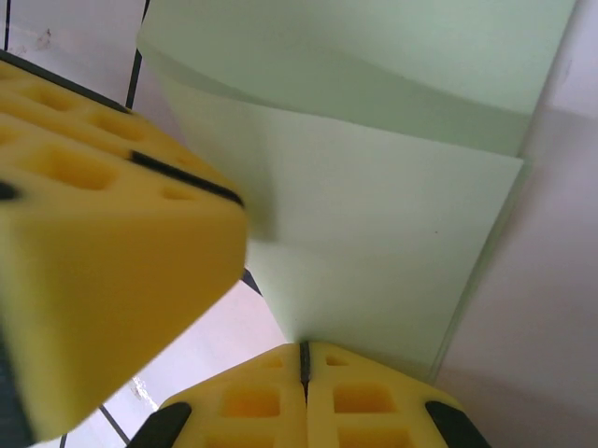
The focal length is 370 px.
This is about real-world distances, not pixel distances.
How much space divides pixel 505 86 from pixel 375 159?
2.7 cm

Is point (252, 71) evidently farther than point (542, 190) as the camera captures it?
Yes

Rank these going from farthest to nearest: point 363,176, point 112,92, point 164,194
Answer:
point 112,92 → point 363,176 → point 164,194

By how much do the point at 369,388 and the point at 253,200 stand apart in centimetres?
5.3

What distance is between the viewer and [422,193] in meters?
0.074

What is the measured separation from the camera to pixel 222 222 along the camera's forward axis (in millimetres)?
59

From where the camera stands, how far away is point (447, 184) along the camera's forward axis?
7.1cm

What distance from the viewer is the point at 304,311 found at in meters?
0.093

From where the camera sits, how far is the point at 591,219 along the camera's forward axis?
0.197 feet

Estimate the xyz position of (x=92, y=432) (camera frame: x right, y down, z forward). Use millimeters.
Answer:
(-93, 92, 165)

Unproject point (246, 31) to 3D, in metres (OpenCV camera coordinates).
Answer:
(-0.013, -0.050, 0.093)

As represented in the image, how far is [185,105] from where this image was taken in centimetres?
10.9

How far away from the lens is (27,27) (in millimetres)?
156

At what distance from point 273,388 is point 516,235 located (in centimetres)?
5.3

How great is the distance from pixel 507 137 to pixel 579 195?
1.5cm

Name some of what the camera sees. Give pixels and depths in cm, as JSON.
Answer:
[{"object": "sheet", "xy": [374, 243], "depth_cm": 8.0}]

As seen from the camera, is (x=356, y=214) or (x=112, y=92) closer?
(x=356, y=214)

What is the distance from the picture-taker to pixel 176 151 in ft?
0.243
